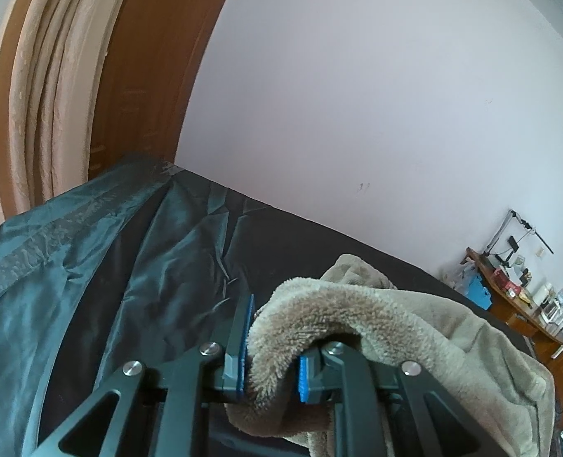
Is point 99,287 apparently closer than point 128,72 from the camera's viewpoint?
Yes

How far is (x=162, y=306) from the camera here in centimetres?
21.4

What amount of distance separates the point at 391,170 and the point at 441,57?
0.845 meters

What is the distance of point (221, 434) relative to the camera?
13.6cm

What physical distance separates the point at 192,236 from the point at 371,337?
0.276 metres

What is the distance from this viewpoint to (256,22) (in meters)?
1.181

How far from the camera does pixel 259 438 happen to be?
0.471 ft

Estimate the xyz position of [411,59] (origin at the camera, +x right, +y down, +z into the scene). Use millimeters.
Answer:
(787, -1004, 1111)

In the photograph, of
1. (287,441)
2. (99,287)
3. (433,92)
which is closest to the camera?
(287,441)

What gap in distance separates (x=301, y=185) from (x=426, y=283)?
1.268 m

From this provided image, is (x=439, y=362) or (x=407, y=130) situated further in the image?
(x=407, y=130)

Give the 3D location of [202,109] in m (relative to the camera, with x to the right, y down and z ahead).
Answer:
(-0.520, -0.813, 1.523)

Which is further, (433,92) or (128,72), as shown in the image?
(433,92)

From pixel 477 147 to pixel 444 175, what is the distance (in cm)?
32.4

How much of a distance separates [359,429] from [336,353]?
3.2 cm

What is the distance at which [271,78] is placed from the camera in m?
1.351

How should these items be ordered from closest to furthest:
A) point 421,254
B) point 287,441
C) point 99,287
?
point 287,441
point 99,287
point 421,254

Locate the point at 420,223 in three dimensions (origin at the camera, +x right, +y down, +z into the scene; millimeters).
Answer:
(943, -45, 1541)

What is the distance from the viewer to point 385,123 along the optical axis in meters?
1.339

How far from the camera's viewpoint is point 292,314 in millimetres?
82

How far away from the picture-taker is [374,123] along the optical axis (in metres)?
1.356

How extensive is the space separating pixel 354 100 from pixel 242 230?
4.312ft

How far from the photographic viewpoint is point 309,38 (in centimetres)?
119.0
